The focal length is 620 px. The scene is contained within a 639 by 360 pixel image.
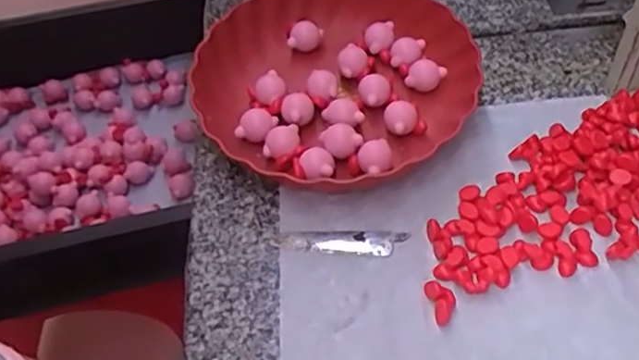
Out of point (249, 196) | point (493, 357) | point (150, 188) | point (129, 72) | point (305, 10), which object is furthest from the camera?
point (129, 72)

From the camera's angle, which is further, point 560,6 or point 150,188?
point 150,188

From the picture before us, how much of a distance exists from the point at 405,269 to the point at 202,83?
241mm

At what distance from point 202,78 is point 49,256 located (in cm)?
26.1

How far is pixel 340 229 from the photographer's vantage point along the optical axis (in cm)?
48.4

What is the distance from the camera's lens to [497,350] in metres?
0.416

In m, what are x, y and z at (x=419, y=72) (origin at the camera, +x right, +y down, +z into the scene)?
(0.091, -0.098, 0.554)

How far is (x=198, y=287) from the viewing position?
1.532 feet

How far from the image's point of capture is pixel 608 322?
420 millimetres

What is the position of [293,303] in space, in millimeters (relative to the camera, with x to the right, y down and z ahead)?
(-18, 89, 451)

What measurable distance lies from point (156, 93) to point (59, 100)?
152mm

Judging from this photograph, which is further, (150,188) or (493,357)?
(150,188)

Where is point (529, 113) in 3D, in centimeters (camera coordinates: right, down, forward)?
(19.1, -6.0, 54.4)

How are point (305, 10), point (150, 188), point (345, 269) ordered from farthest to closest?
point (150, 188)
point (305, 10)
point (345, 269)

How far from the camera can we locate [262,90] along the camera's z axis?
0.557m

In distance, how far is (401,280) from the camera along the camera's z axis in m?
0.453

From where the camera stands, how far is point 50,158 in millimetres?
832

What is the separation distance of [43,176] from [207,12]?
31.7cm

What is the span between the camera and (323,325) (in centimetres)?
43.9

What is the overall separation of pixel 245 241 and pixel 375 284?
0.358ft

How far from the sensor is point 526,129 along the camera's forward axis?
534mm

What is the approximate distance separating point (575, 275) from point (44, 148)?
710 millimetres

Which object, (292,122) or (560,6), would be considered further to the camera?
(560,6)
